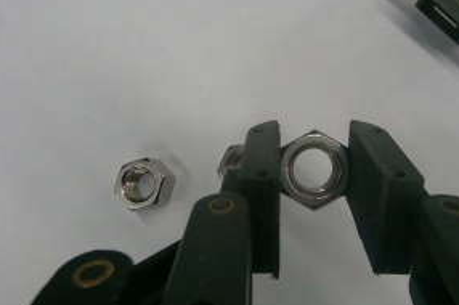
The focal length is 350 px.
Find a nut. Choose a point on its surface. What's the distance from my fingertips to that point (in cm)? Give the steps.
Where the fingertips would meet: at (309, 163), depth ≈ 11.2 cm
Nut: at (138, 198), depth ≈ 15.1 cm
Forward = object depth - fingertip depth = 15.1 - 11.2 = 3.9 cm
Right of the fingertips ≈ -7.1 cm
Down from the fingertips ≈ 1.8 cm
Straight-line distance = √(forward² + right² + down²) = √(3.9² + (-7.1)² + 1.8²) = 8.3 cm
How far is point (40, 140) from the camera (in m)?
0.167
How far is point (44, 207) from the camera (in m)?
0.161
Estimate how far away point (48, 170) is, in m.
0.164
